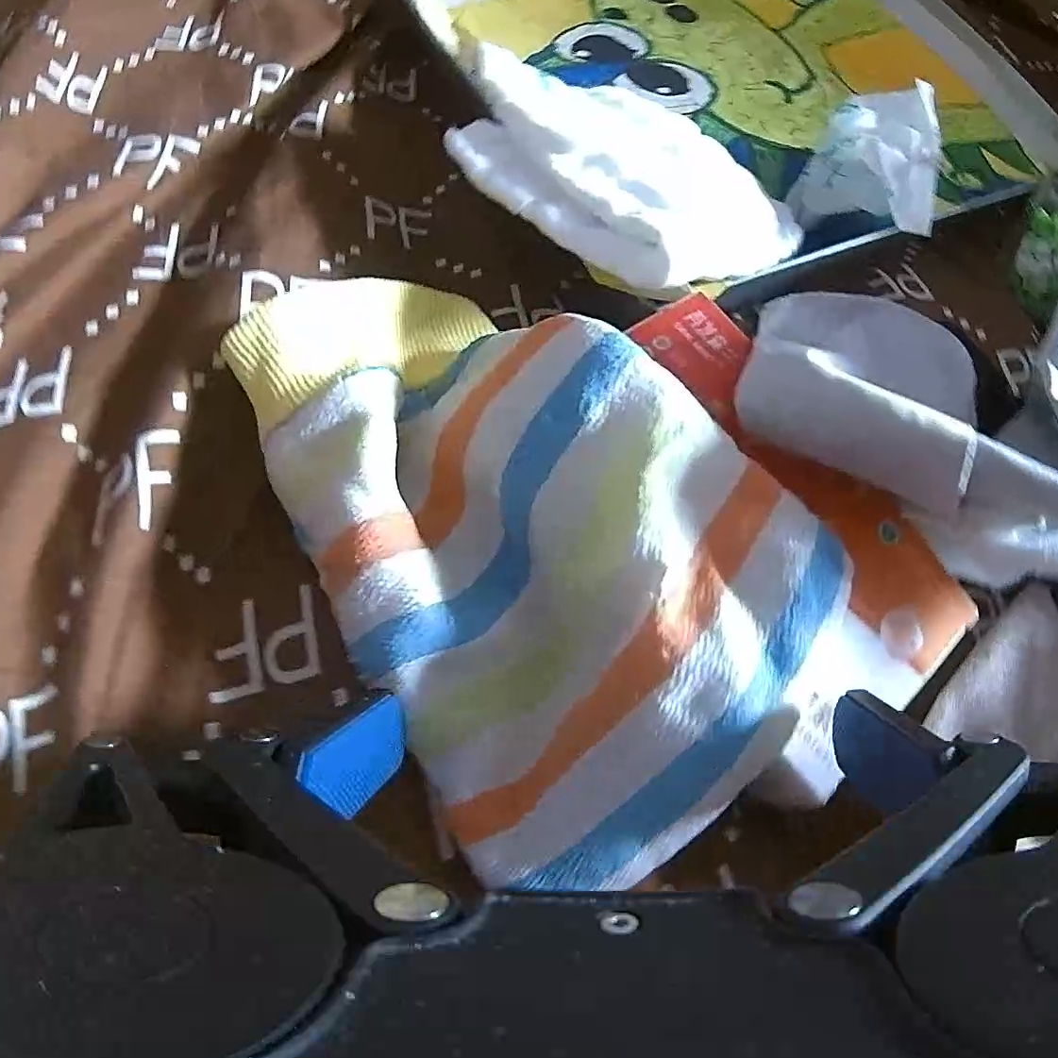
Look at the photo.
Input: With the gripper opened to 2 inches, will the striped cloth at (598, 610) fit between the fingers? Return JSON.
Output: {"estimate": false}
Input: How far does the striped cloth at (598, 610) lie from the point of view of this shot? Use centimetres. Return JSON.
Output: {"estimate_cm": 15.1}
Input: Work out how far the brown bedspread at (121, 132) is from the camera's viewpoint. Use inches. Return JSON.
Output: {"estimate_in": 7.4}
